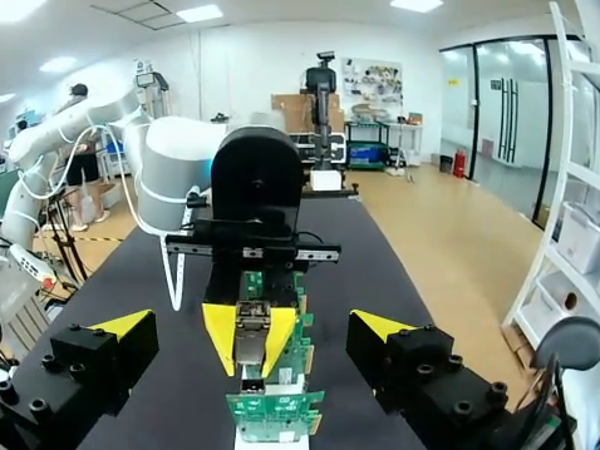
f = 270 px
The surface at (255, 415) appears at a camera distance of 0.157 metres.
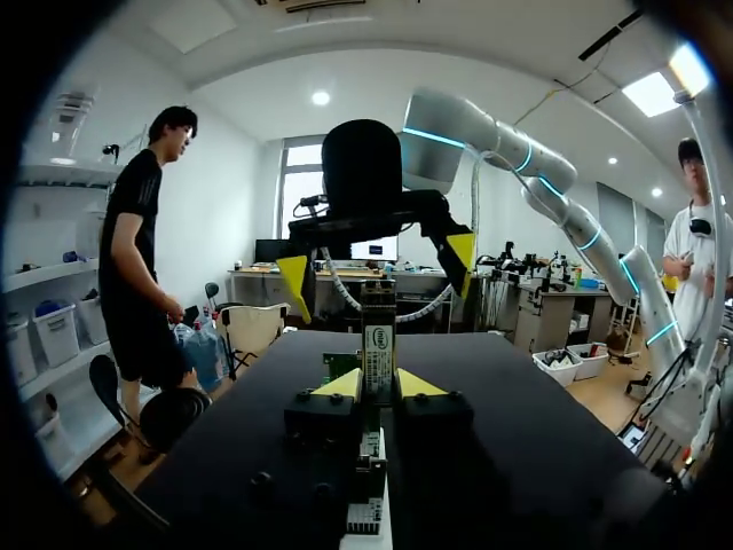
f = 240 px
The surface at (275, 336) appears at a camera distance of 1.437 metres.
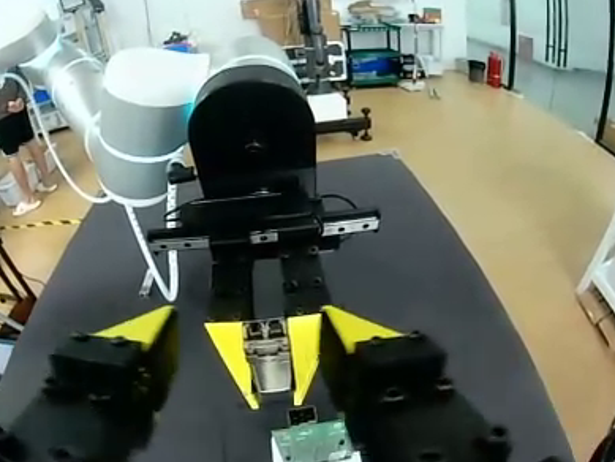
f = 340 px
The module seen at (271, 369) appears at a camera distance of 0.148 metres.
